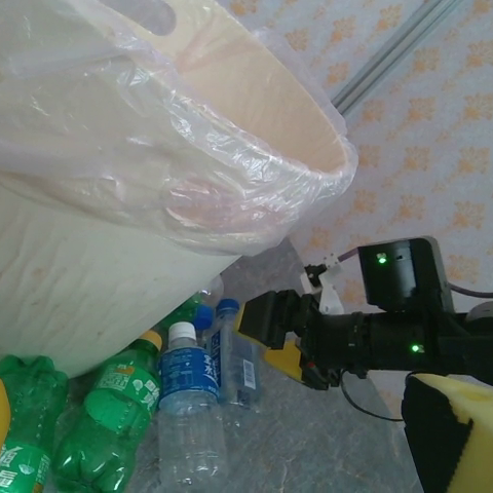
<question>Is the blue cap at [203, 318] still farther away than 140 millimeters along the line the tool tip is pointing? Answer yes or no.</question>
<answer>yes</answer>
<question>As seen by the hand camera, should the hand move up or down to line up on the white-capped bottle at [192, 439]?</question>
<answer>down</answer>
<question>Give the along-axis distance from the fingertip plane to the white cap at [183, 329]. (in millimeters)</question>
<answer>297 millimeters</answer>
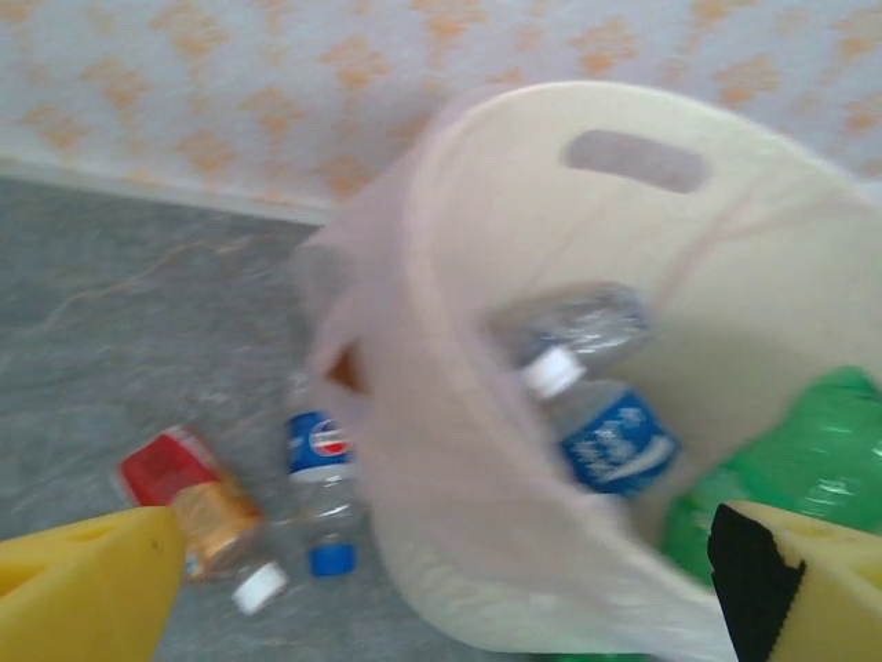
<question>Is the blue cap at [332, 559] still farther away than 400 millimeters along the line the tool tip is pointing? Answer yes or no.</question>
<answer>no</answer>
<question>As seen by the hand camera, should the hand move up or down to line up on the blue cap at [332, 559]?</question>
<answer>down</answer>
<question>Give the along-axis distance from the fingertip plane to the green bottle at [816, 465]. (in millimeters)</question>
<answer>108 millimeters</answer>
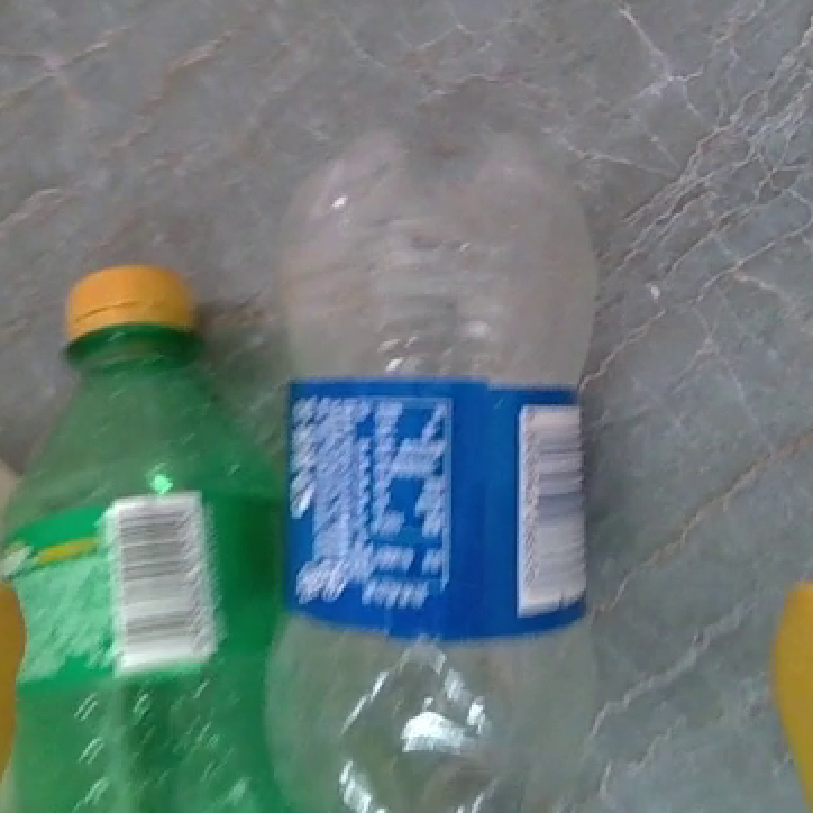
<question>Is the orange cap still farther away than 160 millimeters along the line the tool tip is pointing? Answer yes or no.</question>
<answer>no</answer>
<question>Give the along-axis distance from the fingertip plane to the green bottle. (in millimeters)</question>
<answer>65 millimeters</answer>
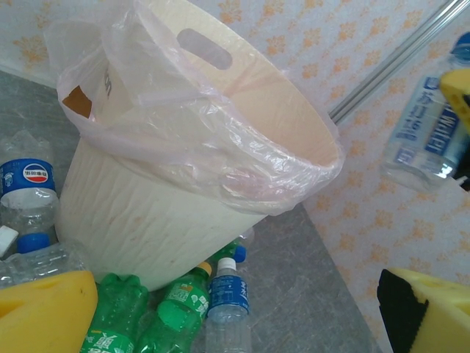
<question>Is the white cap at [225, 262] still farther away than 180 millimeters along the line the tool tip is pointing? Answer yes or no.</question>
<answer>yes</answer>
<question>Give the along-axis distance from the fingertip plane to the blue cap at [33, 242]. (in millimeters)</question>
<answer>184 millimeters</answer>
